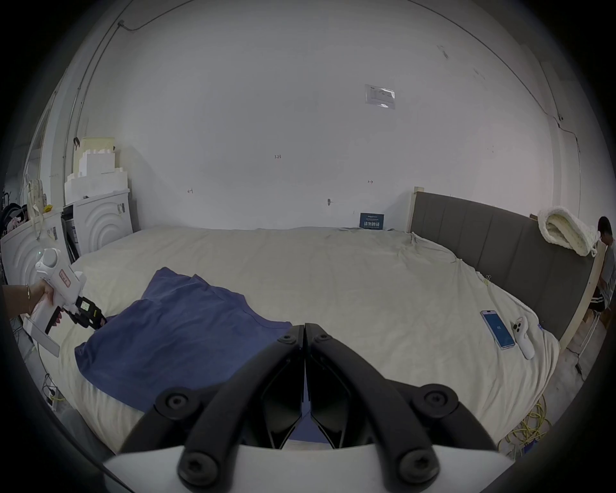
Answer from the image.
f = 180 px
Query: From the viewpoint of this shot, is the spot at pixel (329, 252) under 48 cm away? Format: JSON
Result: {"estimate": false}
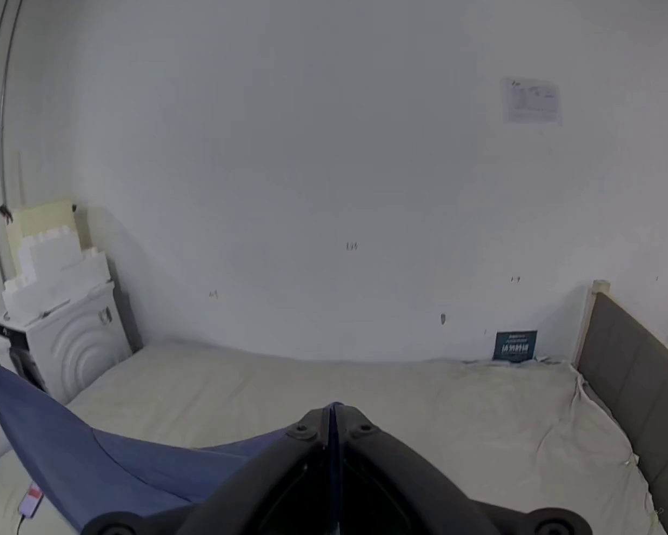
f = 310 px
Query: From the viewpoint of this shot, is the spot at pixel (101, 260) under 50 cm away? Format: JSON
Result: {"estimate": false}
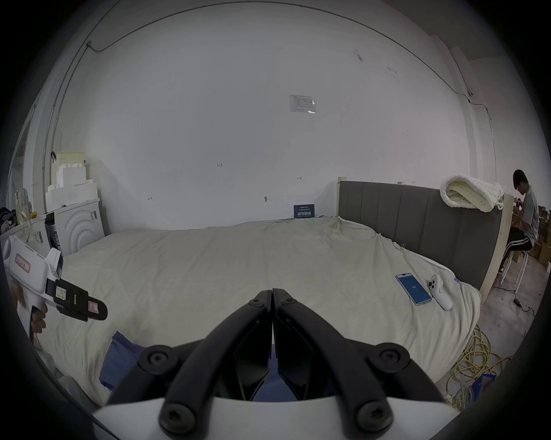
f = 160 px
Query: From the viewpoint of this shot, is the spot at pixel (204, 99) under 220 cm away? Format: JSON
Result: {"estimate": true}
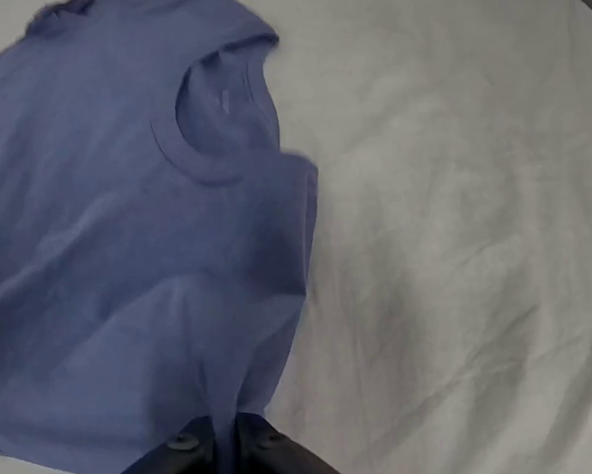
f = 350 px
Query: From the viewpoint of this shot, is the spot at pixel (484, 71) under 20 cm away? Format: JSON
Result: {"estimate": false}
